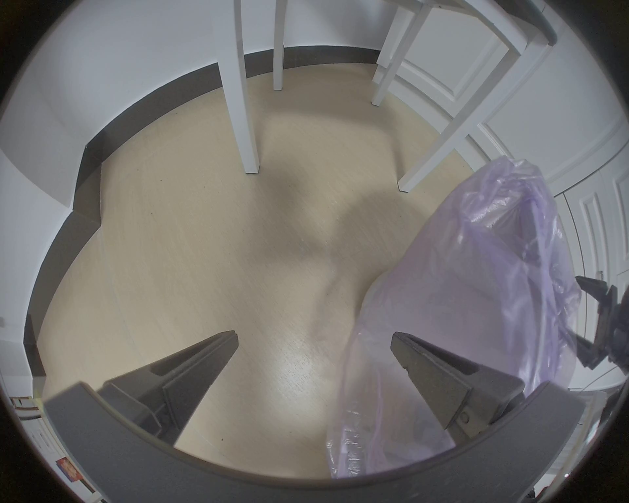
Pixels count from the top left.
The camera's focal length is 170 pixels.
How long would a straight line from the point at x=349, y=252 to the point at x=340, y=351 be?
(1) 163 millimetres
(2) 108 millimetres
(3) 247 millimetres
(1)
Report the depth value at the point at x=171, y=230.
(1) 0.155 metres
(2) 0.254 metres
(2)
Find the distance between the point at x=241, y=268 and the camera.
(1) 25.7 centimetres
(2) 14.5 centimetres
(1)
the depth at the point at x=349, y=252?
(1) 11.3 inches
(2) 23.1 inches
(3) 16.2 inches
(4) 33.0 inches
(1)
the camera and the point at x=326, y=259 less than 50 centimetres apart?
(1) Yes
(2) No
(1)
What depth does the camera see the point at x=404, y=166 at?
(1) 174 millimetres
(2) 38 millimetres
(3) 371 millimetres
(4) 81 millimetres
(3)
